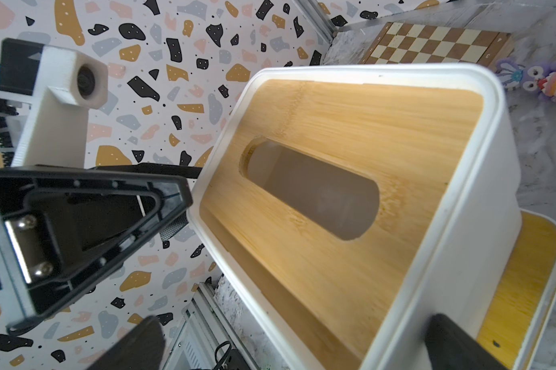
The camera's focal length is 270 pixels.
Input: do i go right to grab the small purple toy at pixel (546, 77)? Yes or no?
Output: Yes.
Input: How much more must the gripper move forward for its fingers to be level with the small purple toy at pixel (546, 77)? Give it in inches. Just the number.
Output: 11.0
